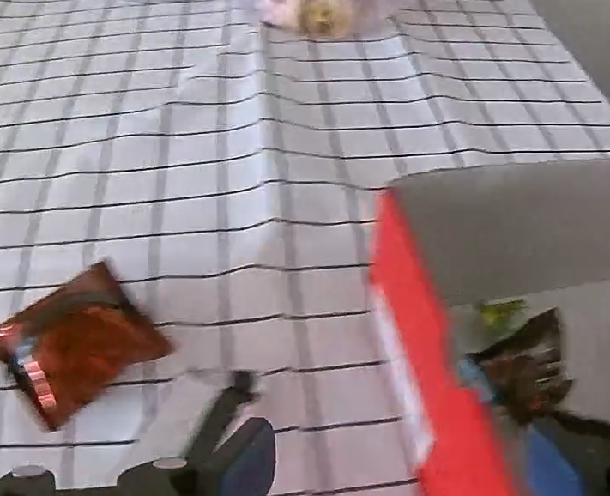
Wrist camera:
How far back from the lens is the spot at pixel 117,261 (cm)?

41.9 centimeters

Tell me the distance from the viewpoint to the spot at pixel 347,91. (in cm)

56.5 centimeters

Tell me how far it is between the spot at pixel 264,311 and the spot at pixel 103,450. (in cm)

12.9 centimeters

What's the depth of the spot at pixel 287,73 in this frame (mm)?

578 millimeters

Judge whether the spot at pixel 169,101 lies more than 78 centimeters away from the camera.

Nope

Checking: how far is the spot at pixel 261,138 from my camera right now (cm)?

49.8 centimeters

